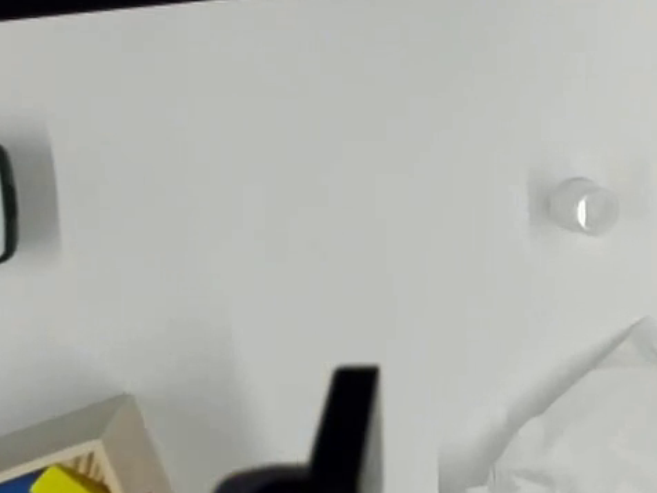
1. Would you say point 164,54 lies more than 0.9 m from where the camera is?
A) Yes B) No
B) No
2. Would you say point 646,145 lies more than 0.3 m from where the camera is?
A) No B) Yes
B) Yes
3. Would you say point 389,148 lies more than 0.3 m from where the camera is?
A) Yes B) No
A) Yes
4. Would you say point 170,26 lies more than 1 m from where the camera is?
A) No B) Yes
A) No
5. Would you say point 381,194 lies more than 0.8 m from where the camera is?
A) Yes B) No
B) No
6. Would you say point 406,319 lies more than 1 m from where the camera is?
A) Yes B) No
B) No
